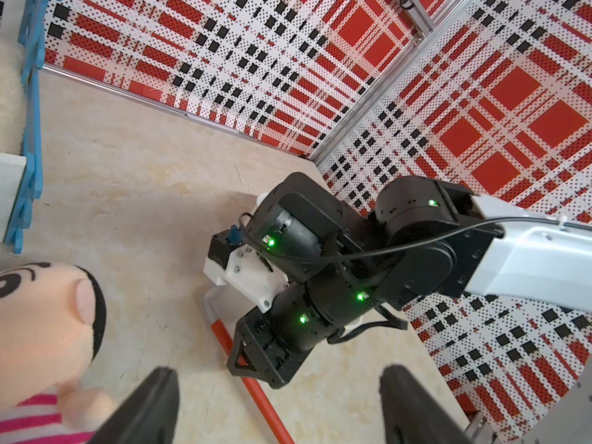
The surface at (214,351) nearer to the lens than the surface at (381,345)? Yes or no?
yes
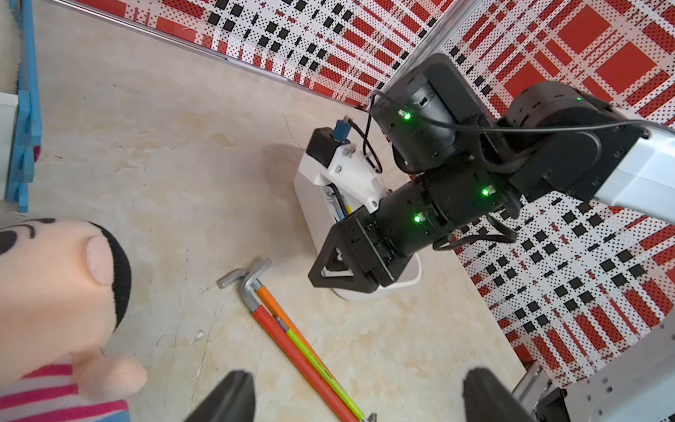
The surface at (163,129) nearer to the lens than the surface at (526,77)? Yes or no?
yes
